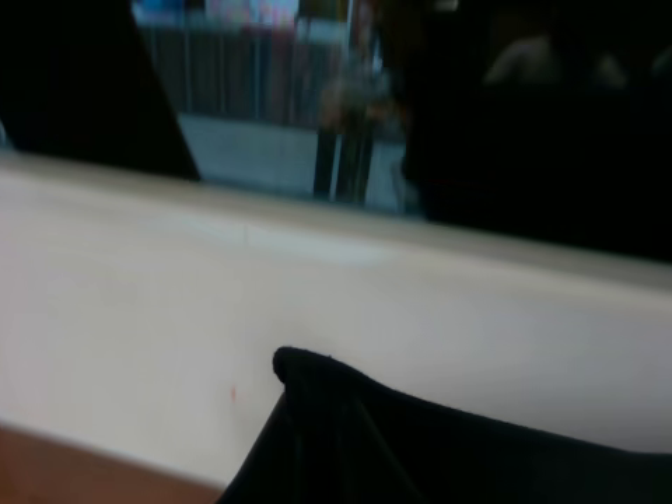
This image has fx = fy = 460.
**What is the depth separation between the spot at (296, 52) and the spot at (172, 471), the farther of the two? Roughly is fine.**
The spot at (172, 471) is 21 centimeters farther back.

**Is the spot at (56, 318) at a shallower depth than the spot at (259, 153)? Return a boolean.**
false

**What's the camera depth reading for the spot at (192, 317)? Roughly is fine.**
I'd say 46 centimeters.

